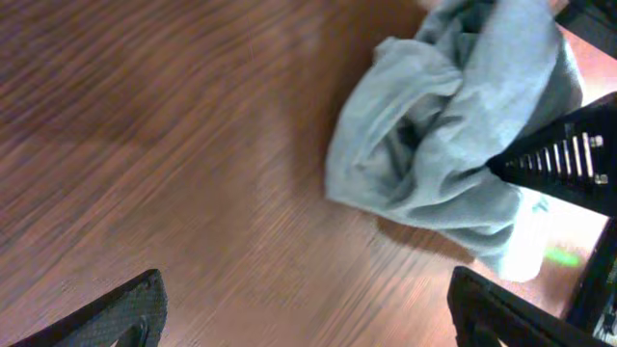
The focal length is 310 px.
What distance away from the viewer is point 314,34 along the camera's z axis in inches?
6.23

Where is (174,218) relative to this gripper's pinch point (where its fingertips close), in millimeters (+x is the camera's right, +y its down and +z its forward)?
(-57, -15, 39)

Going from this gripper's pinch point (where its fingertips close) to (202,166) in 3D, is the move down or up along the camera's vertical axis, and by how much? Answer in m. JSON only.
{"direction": "up", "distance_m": 0.037}

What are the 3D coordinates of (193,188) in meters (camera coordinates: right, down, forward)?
(-0.051, 0.006, 0.137)

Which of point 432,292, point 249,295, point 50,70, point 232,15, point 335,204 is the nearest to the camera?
point 50,70

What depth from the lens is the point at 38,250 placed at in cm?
11.1

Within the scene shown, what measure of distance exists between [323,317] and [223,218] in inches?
3.51

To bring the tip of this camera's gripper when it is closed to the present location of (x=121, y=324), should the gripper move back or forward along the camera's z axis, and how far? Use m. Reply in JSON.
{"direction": "back", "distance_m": 0.021}

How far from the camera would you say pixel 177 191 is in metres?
0.134

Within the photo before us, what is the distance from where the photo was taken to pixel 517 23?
15.9 cm

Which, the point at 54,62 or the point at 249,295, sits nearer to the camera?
the point at 54,62

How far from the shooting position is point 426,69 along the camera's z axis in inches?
6.11

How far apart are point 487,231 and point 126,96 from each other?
0.212 metres

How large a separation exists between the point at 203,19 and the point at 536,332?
0.148 meters

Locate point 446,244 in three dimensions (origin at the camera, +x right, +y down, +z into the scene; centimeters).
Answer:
(10.5, 5.4, 23.9)

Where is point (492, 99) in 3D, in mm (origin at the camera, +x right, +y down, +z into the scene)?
(97, -40, 165)

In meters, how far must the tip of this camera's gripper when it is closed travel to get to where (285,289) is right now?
0.079

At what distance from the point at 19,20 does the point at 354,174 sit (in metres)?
0.149

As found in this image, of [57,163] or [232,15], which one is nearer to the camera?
[57,163]

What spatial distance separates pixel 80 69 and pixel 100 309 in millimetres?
88

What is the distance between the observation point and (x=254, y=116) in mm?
147

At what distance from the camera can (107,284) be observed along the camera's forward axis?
0.124 m

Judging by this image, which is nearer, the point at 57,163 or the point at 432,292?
the point at 57,163

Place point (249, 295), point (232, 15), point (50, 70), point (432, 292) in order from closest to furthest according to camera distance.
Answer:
point (50, 70) < point (232, 15) < point (249, 295) < point (432, 292)

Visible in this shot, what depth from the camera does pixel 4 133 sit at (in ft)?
0.338

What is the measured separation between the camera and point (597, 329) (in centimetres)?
39.4

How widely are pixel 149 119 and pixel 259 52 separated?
0.057 meters
